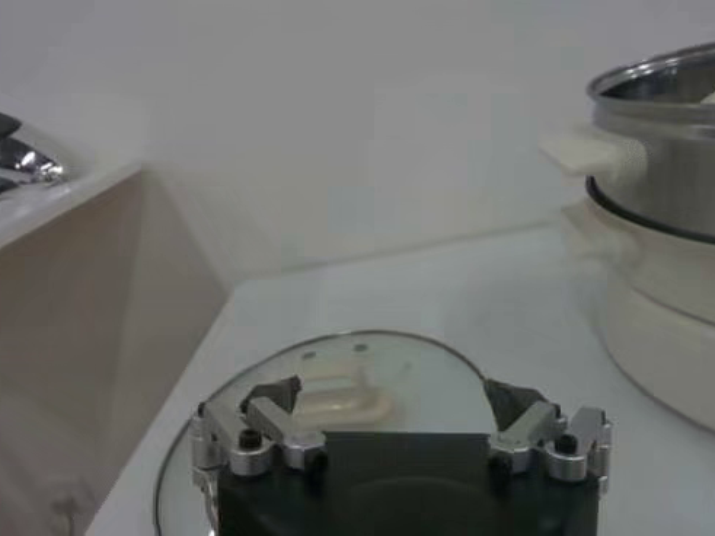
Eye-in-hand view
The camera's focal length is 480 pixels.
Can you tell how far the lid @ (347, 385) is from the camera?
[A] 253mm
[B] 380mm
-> B
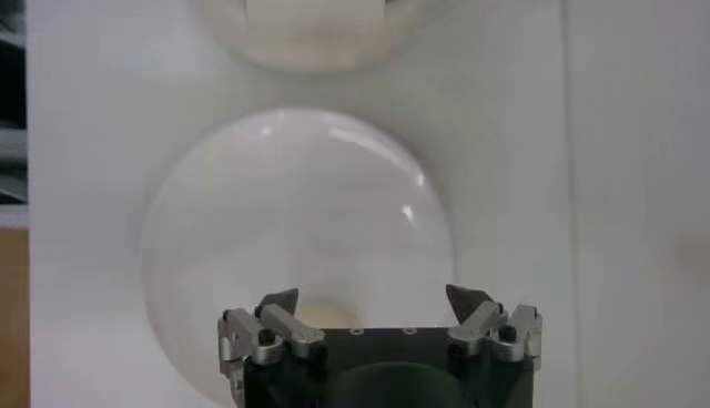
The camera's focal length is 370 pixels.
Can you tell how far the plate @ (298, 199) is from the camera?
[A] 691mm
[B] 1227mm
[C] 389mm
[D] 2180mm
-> C
